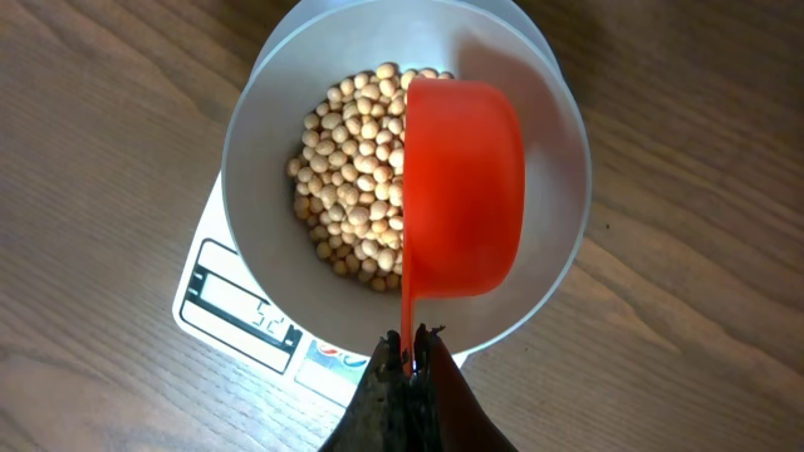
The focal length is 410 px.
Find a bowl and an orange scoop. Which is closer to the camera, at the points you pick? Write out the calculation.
Bowl: pixel (442, 35), depth ≈ 13.9 cm
Orange scoop: pixel (465, 156), depth ≈ 9.4 cm
Depths: 9.4 < 13.9
Closer: orange scoop
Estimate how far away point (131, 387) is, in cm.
25.3
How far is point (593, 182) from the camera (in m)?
0.204
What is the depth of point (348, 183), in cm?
16.5
